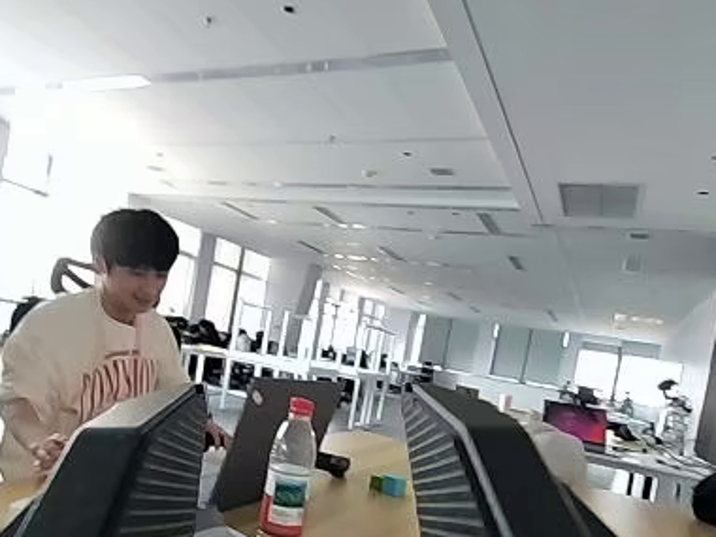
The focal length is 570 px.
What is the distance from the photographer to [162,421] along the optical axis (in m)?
0.072

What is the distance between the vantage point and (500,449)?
6.7cm

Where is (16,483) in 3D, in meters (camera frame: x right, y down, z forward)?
(-0.542, 0.336, 0.829)

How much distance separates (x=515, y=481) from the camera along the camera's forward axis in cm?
6.3

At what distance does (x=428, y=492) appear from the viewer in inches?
3.07

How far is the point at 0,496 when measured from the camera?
2.523ft

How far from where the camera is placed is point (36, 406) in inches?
39.66

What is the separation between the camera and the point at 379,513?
1030 mm

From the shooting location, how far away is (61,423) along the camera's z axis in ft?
3.394

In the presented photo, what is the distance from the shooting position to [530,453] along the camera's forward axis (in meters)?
0.067
